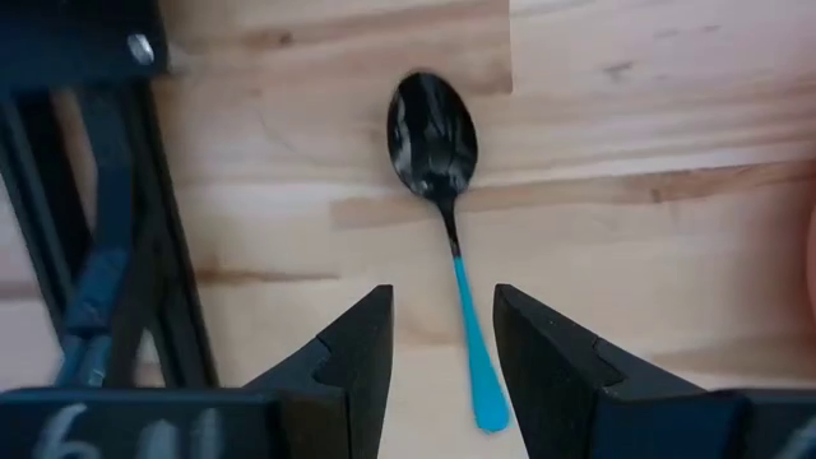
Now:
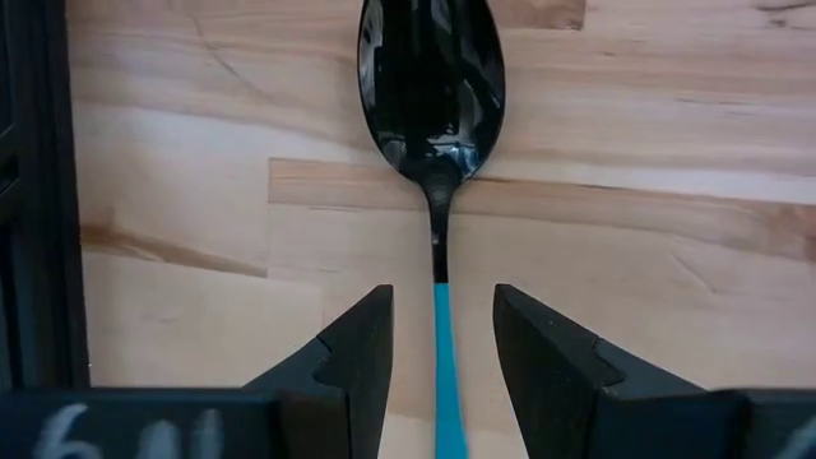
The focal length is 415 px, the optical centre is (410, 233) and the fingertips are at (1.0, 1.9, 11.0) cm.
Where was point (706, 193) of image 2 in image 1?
[596, 175]
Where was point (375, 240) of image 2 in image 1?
[409, 240]
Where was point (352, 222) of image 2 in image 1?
[392, 232]
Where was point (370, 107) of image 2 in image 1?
[398, 157]
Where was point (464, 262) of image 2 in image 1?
[469, 242]
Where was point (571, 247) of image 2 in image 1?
[529, 221]
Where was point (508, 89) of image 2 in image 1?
[477, 135]
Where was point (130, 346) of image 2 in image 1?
[242, 352]
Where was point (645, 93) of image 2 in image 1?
[554, 125]
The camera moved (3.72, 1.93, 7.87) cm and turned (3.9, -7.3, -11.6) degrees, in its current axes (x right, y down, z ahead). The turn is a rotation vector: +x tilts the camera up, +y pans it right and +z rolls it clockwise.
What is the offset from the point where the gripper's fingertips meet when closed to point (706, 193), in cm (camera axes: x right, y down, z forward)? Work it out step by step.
In image 1: (596, 175)
Lens distortion: small
Without the rotation = (596, 175) rotated by (-3.9, 7.3, 11.6) degrees = (668, 247)
Shift in y = 247 - 193 = 54 px
Pixels from centre = 247 - 233 = 14 px
Depth = (focal length * move down - pixels from centre * move ahead) / shift = (415 * 1.93 - 14 * 7.87) / 54 = (800.95 - 110.18) / 54 = 690.77 / 54 = 12.8 cm
Right of the camera ≈ 9.3 cm
Down from the camera ≈ -1.3 cm
Offset = (right, down, depth) - fingertips = (9.3, -1.3, 12.8) - (1.0, 1.9, 11.0) = (8.3, -3.2, 1.8) cm
Would closing now pinch that exact spot? no
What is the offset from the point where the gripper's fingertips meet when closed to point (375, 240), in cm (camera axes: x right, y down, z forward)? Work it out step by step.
In image 1: (409, 240)
Lens distortion: small
Without the rotation = (409, 240) rotated by (-3.9, 7.3, 11.6) degrees = (458, 273)
Shift in x = 458 - 375 = 83 px
Pixels from centre = 458 - 410 = 48 px
Depth = (focal length * move right - pixels from centre * move ahead) / shift = (415 * 3.72 - 48 * 7.87) / 83 = (1543.8 - 377.76) / 83 = 1166.04 / 83 = 14.0 cm
Right of the camera = (x - centre x) * depth / focal length = (375 - 410) * 14.0 / 415 = -1.2 cm
Down from the camera = (y - centre y) * depth / focal length = (240 - 233) * 14.0 / 415 = 0.2 cm
Offset = (right, down, depth) - fingertips = (-1.2, 0.2, 14.0) - (1.0, 1.9, 11.0) = (-2.2, -1.7, 3.0) cm
Would closing now pinch that exact spot? no
